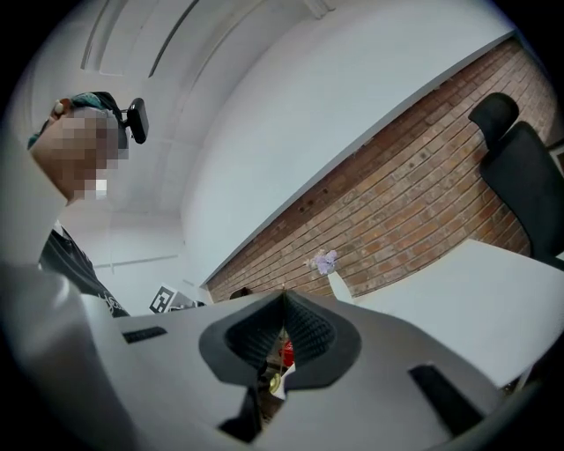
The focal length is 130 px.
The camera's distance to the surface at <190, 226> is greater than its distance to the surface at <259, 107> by 1111 millimetres.
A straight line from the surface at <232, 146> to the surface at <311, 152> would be 881 millimetres long.
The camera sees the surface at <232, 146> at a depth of 1124 millimetres.
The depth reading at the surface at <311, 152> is 653 millimetres.
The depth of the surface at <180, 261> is 2130 millimetres.
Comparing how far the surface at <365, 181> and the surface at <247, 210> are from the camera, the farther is the surface at <247, 210>.
